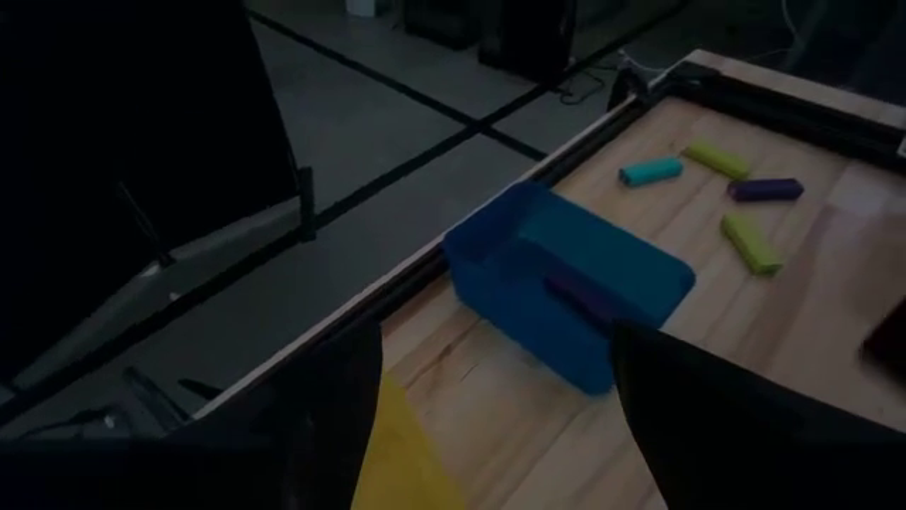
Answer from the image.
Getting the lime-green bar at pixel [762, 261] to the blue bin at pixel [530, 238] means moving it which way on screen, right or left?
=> left
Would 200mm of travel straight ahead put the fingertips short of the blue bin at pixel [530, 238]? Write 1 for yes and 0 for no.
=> 1
